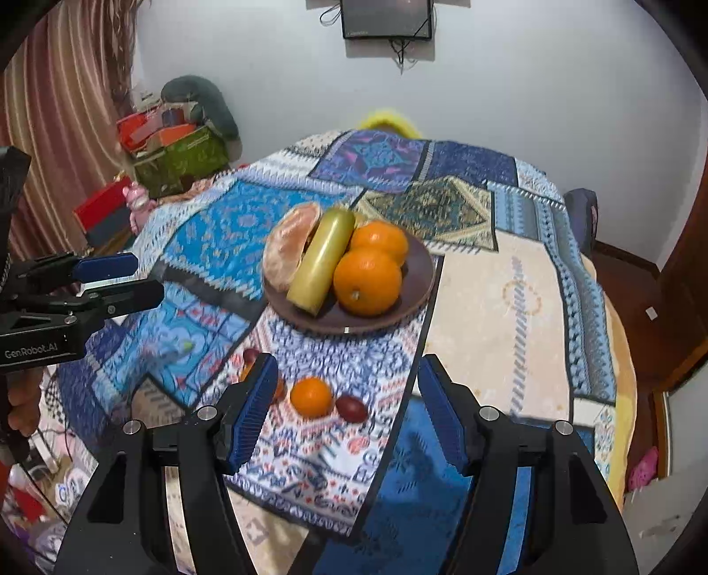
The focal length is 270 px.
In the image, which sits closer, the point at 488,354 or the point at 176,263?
the point at 488,354

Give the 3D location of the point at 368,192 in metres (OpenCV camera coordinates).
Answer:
(0.041, -0.183, 0.472)

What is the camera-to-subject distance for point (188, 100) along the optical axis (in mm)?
1072

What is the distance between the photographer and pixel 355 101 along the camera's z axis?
3.654 ft

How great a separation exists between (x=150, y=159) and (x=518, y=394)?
5.770ft

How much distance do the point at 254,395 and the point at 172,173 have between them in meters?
1.563

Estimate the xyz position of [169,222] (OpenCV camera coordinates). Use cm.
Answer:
(-29.7, -11.9, 38.1)

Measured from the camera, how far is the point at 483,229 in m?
0.382

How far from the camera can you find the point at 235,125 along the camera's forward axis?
1288 millimetres

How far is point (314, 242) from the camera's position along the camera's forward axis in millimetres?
270

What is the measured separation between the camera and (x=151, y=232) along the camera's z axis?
37.5 cm

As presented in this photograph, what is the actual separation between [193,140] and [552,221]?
163.9cm

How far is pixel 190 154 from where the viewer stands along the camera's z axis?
119.8cm

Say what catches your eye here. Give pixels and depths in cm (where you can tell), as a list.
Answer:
- patchwork cloth (508, 301): 27.2 cm
- loose tangerine (310, 396): 19.7 cm
- peeled pomelo (288, 256): 29.0 cm
- banana (322, 261): 26.0 cm
- wall screen (386, 19)
- brown plate (416, 283): 28.9 cm

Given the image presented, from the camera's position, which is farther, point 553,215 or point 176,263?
point 553,215

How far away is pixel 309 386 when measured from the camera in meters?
0.202

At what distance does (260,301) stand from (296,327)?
0.189 ft
